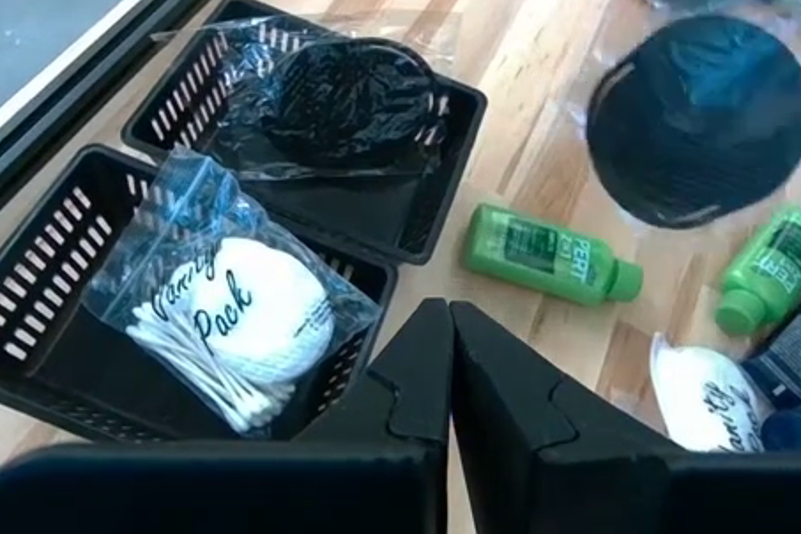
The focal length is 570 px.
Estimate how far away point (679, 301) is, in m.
0.340
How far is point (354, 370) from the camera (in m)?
0.246
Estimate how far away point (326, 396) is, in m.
0.256
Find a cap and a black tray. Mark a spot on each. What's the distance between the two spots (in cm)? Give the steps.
Cap: at (739, 313), depth ≈ 32.2 cm
Black tray: at (13, 347), depth ≈ 24.6 cm
Difference across the image ≈ 36.1 cm
Depth difference = 32.2 - 24.6 = 7.6 cm
Total distance = sqrt(difference across the image^2 + depth difference^2) = sqrt(36.1^2 + 7.6^2) = 36.9 cm
